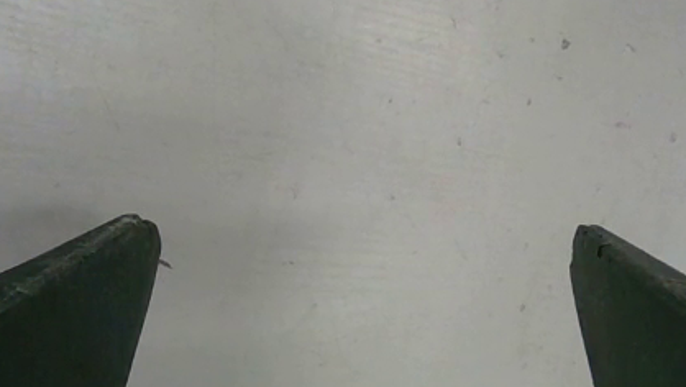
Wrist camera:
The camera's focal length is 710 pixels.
Operator: Is the separation between the spot at pixel [672, 327] and the camera under 20 cm?
Options: No | Yes
Robot: Yes
Operator: What's the distance from my viewpoint to the spot at pixel [110, 36]?
Options: 20.0 cm | 40.6 cm
Robot: 20.0 cm
Operator: ok so the spot at pixel [35, 236] and the spot at pixel [360, 192], which one is further away from the camera in this shot
Options: the spot at pixel [35, 236] | the spot at pixel [360, 192]
Robot: the spot at pixel [360, 192]
